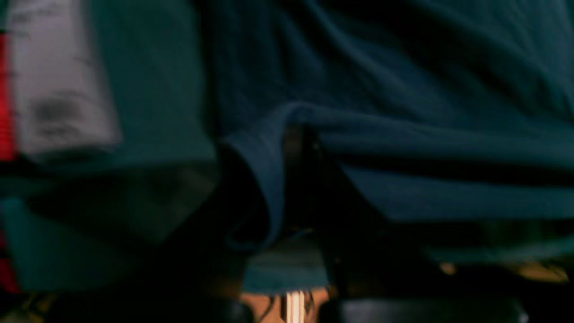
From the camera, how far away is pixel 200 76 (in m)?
0.161

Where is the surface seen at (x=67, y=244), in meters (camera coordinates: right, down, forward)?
(-0.129, 0.046, 0.138)

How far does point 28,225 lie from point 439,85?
279mm

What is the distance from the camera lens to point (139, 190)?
14.7 centimetres

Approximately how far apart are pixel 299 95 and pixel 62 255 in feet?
0.560

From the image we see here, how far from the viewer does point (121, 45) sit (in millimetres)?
153

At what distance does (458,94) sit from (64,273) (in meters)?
0.282

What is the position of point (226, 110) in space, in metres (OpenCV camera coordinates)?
(-0.043, -0.035, 0.161)

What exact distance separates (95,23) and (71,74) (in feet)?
0.126

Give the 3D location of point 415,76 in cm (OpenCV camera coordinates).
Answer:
(9.2, -6.6, 18.2)

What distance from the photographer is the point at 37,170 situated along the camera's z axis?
0.137 meters

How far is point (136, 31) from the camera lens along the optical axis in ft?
0.511

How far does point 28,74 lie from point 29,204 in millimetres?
74

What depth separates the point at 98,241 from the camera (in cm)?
14.3

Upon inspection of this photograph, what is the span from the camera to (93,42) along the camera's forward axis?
5.84 inches

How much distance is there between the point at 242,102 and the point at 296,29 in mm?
62

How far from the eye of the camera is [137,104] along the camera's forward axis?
0.153 m

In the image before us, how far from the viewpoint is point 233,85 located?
16.3cm
